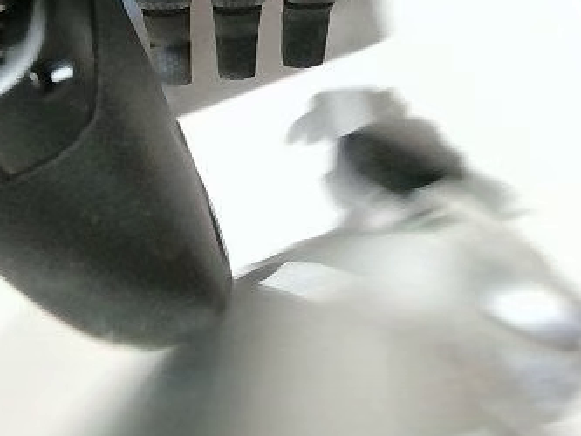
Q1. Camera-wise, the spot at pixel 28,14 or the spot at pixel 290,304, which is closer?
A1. the spot at pixel 28,14

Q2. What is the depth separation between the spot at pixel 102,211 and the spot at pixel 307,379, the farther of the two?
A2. 8.4cm

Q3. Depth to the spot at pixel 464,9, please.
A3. 59.4cm

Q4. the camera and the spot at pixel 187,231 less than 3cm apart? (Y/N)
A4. N

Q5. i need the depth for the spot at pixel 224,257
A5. 11.4cm

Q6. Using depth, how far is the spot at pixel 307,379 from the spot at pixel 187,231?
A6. 7.9cm

